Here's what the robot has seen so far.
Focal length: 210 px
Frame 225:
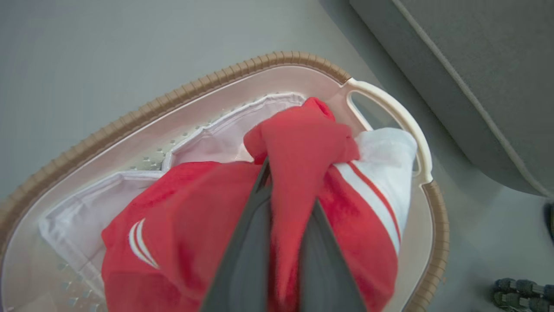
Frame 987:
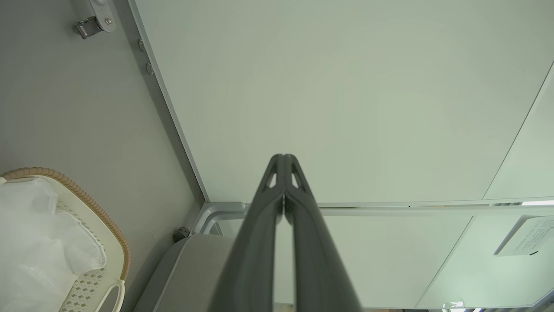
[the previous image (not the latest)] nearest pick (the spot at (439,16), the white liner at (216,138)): The white liner at (216,138)
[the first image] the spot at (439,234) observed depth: 165 mm
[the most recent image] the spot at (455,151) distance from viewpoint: 665 mm
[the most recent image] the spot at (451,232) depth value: 838 mm
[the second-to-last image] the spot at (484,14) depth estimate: 225 mm
